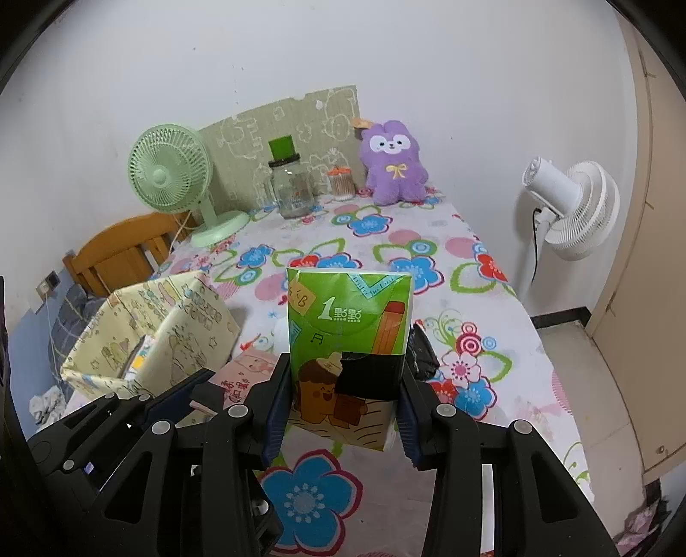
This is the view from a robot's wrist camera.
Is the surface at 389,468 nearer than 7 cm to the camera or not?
No
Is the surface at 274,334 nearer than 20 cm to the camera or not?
No
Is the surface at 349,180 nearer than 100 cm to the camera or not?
Yes
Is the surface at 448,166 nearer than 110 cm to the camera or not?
Yes
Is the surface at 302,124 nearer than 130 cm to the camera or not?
Yes
